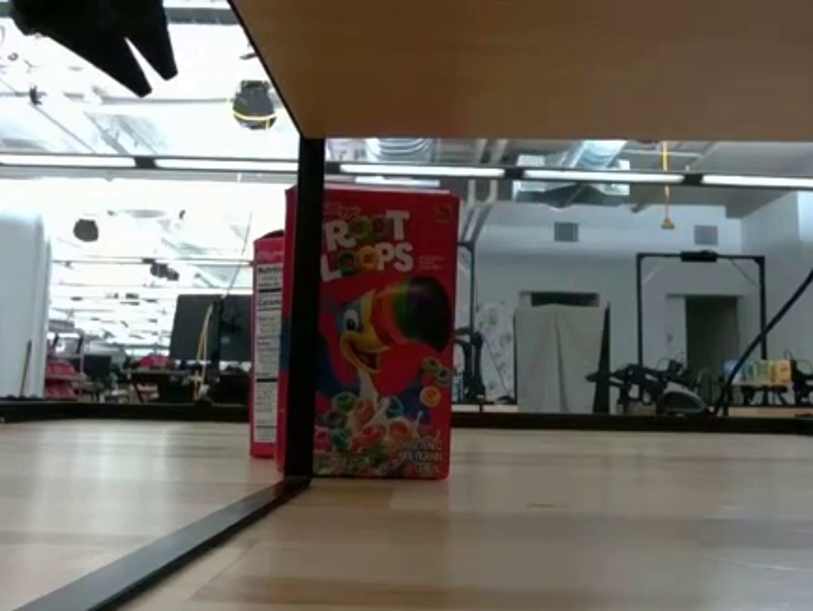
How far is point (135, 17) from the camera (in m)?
0.40
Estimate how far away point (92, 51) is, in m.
0.45
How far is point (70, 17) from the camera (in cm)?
43.8
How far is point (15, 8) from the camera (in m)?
0.45
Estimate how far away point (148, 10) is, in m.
0.40
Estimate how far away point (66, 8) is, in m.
0.44
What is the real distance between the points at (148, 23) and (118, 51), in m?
0.07
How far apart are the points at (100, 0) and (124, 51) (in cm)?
8.1
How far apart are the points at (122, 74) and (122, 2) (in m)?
0.07
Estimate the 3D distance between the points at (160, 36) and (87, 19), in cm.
7.8
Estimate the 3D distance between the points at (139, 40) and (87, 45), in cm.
7.0
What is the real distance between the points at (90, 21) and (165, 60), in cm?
8.0
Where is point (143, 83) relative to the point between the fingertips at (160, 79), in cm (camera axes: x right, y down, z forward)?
-2.0, -0.4, 1.6
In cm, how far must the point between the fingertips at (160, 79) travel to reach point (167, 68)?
3.1
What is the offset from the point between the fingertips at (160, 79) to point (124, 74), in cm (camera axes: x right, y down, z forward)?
-3.0, -0.8, 0.8
